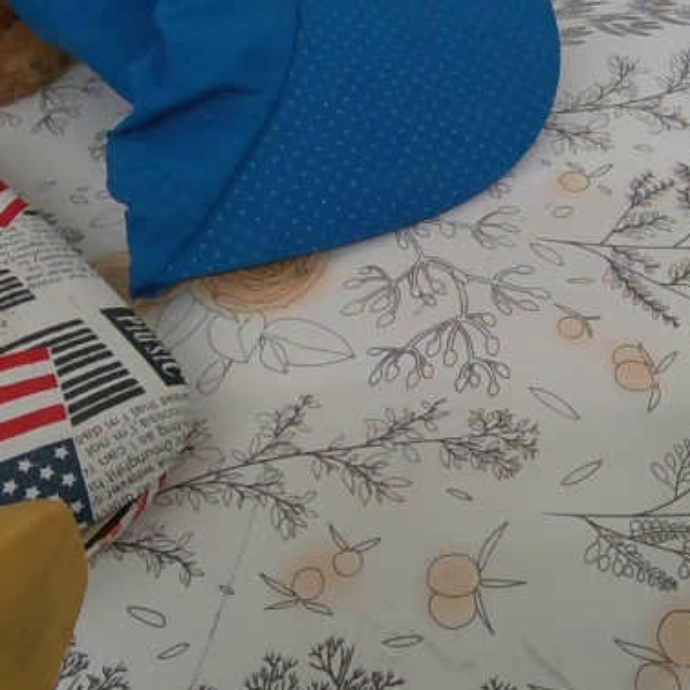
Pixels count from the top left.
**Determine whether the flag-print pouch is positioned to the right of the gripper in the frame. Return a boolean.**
false

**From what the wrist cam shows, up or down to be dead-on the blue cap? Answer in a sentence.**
Move up in the image.

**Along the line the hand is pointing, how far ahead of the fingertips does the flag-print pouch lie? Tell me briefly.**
Looks like 56 mm.

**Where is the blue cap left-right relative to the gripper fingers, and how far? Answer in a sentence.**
My estimate is 33 mm left.

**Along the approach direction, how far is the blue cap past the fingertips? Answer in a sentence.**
The blue cap is 143 mm ahead.

